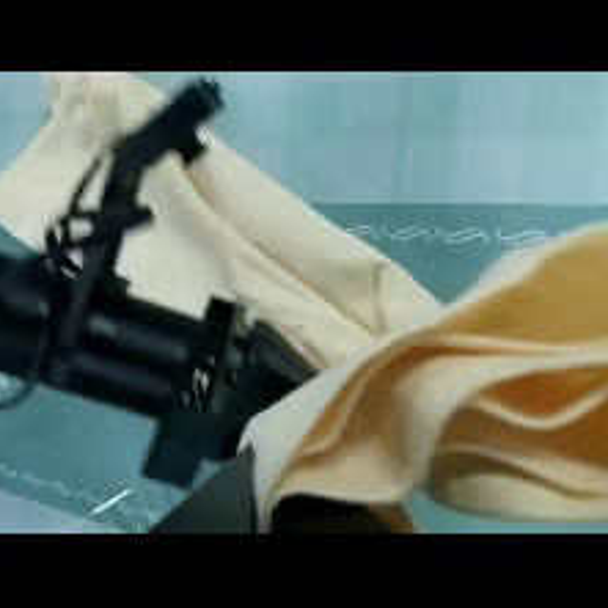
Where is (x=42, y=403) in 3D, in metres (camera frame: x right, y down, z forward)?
(-0.232, 0.088, 0.543)

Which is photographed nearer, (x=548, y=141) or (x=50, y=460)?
(x=548, y=141)

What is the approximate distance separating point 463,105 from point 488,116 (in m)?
0.017

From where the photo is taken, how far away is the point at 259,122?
46.4cm

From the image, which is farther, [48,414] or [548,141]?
[48,414]

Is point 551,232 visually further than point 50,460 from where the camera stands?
No

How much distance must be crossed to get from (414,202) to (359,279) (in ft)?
0.197

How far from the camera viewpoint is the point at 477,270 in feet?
1.299

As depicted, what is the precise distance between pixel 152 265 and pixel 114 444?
0.153 m

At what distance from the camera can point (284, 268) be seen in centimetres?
45.3

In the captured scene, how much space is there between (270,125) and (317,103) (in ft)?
0.123

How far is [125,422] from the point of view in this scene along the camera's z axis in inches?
19.90

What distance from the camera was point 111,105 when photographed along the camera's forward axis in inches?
20.03

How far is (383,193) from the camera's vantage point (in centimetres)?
42.3

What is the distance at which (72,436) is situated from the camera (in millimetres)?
528

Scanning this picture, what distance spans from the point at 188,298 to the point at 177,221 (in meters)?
0.058

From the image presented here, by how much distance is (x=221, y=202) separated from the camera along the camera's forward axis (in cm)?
46.3

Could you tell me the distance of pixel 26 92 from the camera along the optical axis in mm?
560

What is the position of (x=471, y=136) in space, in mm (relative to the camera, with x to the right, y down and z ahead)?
(102, -103, 402)

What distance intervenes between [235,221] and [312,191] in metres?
0.060

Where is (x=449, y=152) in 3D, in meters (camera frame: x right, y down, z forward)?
(0.091, -0.094, 0.407)
